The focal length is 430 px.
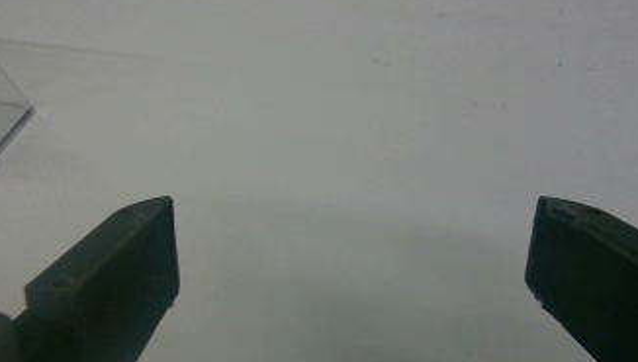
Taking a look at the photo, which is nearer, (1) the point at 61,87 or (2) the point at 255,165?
(2) the point at 255,165

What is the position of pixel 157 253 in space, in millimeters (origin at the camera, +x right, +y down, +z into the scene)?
(-32, 15, 84)

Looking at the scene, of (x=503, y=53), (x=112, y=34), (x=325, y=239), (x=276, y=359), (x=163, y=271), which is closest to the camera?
(x=163, y=271)

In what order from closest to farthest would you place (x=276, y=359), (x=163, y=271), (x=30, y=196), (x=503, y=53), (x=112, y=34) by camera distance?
1. (x=163, y=271)
2. (x=276, y=359)
3. (x=30, y=196)
4. (x=503, y=53)
5. (x=112, y=34)

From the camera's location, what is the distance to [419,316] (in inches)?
5.45

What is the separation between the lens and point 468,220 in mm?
159

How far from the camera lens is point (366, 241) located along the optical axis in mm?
156

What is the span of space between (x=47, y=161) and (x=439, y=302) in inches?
6.97

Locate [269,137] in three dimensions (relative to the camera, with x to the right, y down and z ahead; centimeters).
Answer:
(-2.2, -1.9, 19.1)

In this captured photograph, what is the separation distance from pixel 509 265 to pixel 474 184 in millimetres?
35

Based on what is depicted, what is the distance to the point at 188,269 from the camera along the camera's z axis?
0.153 m

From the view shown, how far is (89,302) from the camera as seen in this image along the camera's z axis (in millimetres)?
62

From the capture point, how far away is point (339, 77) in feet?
0.701

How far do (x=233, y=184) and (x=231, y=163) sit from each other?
0.039ft

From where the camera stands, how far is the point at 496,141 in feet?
0.598

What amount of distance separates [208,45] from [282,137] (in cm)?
8.5

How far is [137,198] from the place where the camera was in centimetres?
17.4

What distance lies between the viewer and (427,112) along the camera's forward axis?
19.5 cm

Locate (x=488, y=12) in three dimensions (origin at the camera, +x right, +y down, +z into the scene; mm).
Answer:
(95, -94, 240)

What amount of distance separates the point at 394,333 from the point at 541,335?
4.6 centimetres

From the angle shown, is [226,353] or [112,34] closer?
[226,353]

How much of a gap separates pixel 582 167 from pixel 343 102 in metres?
0.104

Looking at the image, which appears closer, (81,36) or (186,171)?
(186,171)
